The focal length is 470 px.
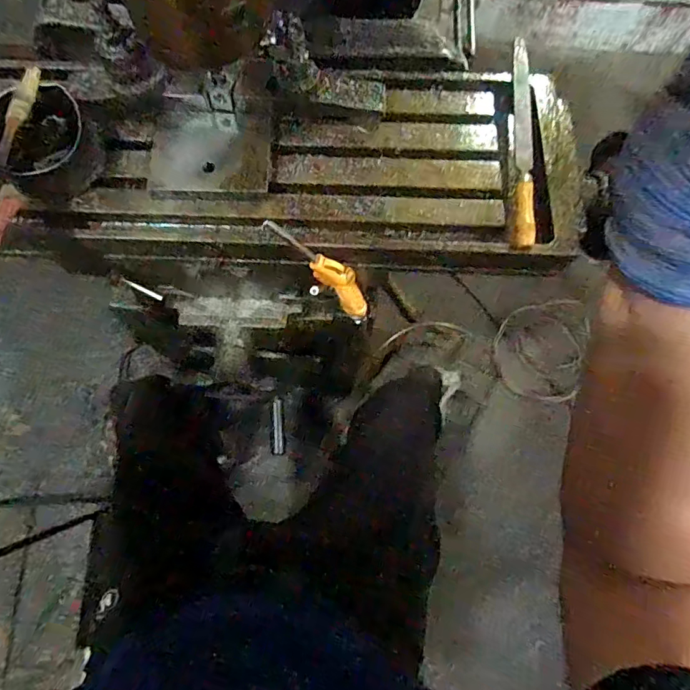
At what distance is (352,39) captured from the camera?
0.526 meters

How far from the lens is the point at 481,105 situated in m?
0.545

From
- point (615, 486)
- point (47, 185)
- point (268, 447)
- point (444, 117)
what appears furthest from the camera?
point (268, 447)

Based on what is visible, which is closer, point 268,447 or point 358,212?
point 358,212

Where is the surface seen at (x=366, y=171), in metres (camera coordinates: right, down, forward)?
(0.023, -0.195, 0.512)

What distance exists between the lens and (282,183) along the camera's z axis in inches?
19.52

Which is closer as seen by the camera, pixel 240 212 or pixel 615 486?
pixel 615 486

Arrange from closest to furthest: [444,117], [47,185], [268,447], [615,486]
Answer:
[615,486]
[47,185]
[444,117]
[268,447]

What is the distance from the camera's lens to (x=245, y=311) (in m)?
0.641

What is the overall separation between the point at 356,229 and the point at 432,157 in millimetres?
126

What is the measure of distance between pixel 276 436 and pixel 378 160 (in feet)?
1.284

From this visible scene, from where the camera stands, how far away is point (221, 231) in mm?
484

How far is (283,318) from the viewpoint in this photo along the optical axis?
64.6 centimetres

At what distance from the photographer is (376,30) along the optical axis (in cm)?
52.5

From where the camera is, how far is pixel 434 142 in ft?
1.722

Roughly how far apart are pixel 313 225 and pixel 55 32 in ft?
1.439

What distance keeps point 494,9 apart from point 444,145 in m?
1.412

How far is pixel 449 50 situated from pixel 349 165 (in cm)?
19.5

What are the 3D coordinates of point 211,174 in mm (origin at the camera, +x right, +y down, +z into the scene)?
(-145, -185, 483)

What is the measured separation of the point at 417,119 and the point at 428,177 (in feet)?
0.261

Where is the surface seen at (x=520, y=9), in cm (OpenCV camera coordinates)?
(59.0, -113.5, 154.1)

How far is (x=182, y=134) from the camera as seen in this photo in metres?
0.478

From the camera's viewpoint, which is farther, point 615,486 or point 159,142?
point 159,142
